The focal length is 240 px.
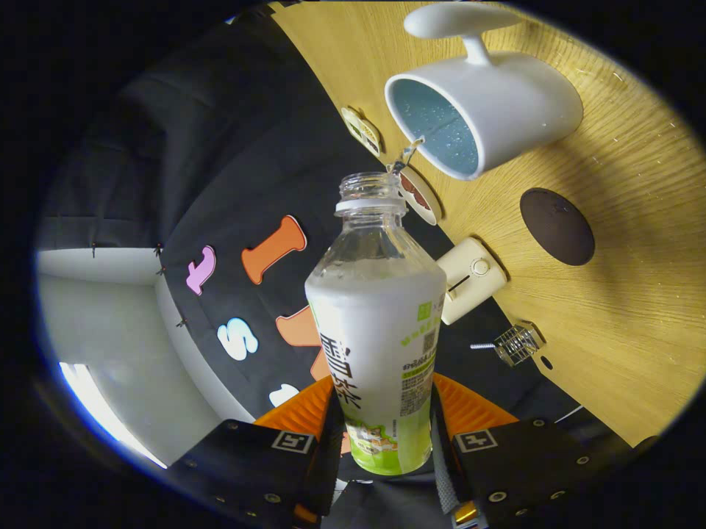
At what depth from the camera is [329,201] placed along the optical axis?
755 mm

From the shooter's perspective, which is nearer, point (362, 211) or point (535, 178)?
point (362, 211)

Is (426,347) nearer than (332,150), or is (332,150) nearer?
(426,347)

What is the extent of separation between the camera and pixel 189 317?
1050 mm

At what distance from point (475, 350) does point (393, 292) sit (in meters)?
0.696

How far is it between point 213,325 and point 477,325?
3.573 ft

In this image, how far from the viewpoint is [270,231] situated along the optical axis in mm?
833

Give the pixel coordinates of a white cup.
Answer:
(490,109)

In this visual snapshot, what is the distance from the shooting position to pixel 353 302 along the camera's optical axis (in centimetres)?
7.8

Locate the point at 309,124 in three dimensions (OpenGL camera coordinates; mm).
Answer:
(-192, 631, -791)

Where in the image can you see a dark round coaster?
(557, 225)

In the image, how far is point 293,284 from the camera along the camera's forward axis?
0.793 meters

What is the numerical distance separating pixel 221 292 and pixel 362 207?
103.0 cm

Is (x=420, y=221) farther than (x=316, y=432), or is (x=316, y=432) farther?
(x=420, y=221)

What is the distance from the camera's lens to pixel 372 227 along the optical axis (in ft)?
0.314

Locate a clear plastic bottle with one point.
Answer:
(376, 323)

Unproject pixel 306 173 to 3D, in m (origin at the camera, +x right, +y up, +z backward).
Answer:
(-0.174, 0.370, -0.789)

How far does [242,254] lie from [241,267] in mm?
56

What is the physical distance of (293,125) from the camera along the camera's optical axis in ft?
2.682

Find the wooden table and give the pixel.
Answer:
(630,294)

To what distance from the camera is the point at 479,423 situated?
7.0cm
